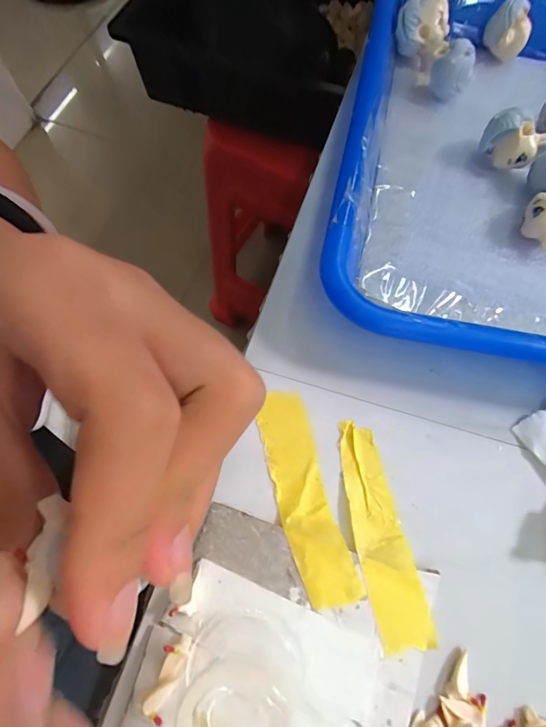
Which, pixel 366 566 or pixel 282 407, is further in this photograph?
pixel 282 407

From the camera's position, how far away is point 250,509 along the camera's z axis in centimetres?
13.6

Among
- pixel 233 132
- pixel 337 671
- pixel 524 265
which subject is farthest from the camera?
pixel 233 132

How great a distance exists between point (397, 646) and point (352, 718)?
26 millimetres

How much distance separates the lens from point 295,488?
5.52 inches

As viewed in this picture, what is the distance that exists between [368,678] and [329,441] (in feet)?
0.27

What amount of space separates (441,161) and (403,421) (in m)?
0.14

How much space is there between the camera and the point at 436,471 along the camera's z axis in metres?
0.14

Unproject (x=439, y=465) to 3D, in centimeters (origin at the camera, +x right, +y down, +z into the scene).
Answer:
(7.2, 4.4, 14.5)

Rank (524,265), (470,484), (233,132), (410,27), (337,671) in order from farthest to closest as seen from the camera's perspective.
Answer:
1. (233,132)
2. (410,27)
3. (524,265)
4. (470,484)
5. (337,671)

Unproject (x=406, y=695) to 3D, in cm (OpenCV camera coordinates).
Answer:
(4.6, 11.4, 11.0)

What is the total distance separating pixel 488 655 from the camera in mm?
124

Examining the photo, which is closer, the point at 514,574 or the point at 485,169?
the point at 514,574

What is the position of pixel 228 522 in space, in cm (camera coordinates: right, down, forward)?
(-1.6, 6.2, 13.4)

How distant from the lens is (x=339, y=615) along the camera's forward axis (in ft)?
0.39

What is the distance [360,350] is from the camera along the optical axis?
0.491ft

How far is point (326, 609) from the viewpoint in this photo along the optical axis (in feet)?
0.39

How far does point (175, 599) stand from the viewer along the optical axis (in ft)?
0.26

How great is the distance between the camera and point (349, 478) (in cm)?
14.0

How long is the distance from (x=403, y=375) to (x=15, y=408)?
134 millimetres

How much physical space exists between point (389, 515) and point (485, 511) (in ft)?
0.14

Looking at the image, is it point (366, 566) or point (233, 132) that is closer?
point (366, 566)
